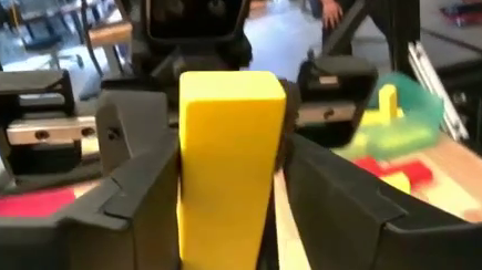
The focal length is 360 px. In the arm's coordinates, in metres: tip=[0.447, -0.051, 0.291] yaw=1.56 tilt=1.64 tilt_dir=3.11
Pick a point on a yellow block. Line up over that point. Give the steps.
Yellow block: pixel (232, 104)
Spot straight below the gripper: (259, 245)
Offset right in the picture ≈ 0.002 m
Offset up in the picture ≈ -0.015 m, ignoring height (the point only appears above the landing spot because of the viewpoint)
Picture right, in the arm's axes = (cos(yaw), sin(yaw)) = (cos(1.56), sin(1.56)) = (0.011, 1.000)
Picture up, in the arm's axes = (-sin(yaw), cos(yaw)) = (-1.000, 0.011)
Move = offset right · picture right + offset up · picture up = 0.002 · (0.011, 1.000) + (-0.015) · (-1.000, 0.011) = (0.015, 0.002) m
New position = tip + move = (0.447, -0.051) + (0.015, 0.002) = (0.462, -0.049) m
Distance to move = √(0.015² + 0.002²) = 0.015 m
Lined up before moving (within 0.02 m)? 0.015 < 0.02, so yes
